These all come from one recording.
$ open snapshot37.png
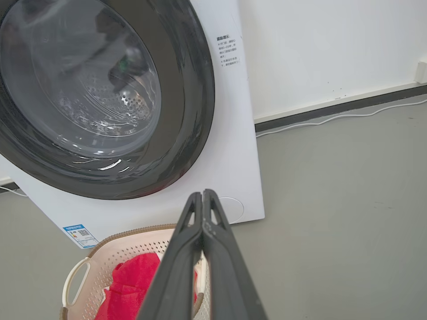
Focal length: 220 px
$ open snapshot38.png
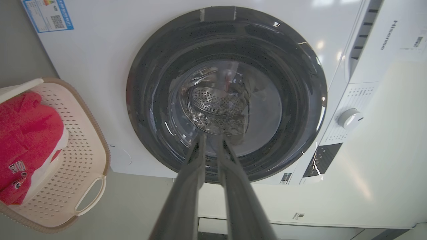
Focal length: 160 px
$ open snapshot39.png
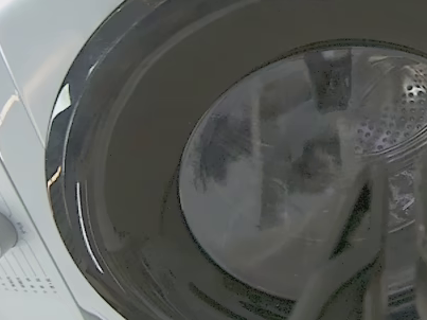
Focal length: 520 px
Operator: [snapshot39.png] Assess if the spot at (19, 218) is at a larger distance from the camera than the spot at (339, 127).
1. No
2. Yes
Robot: 2.
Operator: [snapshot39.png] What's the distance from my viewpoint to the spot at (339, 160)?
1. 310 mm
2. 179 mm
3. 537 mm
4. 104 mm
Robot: 3.
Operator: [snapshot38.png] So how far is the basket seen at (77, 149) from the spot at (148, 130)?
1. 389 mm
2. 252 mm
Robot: 2.
